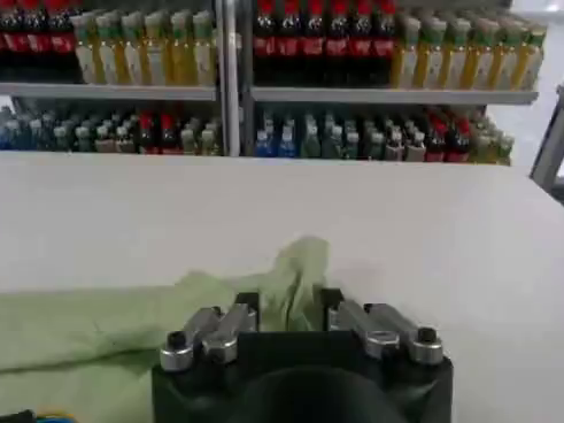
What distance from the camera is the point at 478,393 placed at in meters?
0.239

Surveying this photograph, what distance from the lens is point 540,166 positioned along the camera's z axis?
1.123 m

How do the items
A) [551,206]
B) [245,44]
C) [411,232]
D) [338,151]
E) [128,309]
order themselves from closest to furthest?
[128,309]
[411,232]
[551,206]
[245,44]
[338,151]

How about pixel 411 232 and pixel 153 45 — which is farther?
pixel 153 45

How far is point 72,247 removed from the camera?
362 millimetres

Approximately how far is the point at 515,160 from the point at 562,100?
0.792 m

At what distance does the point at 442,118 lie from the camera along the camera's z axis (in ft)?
4.319

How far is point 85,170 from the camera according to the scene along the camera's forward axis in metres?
0.507

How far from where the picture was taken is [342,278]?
1.089ft

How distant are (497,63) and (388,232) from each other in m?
1.032

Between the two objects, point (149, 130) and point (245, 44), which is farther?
point (149, 130)

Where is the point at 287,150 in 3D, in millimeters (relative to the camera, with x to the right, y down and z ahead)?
(19, -204, 1273)

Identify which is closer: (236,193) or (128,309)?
(128,309)

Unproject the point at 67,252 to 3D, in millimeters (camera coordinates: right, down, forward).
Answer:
(-203, 39, 356)

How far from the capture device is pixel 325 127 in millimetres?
1318

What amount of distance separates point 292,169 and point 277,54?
0.765m

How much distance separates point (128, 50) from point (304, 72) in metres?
0.545

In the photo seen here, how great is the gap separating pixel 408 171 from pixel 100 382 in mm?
438

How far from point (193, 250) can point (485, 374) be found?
10.14 inches

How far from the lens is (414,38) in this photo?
112.4 centimetres

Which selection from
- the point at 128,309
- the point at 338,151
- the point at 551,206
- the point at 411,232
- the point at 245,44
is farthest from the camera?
the point at 338,151

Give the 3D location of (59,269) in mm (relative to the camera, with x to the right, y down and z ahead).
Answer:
(-198, 52, 335)

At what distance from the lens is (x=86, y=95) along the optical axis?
1.206 m
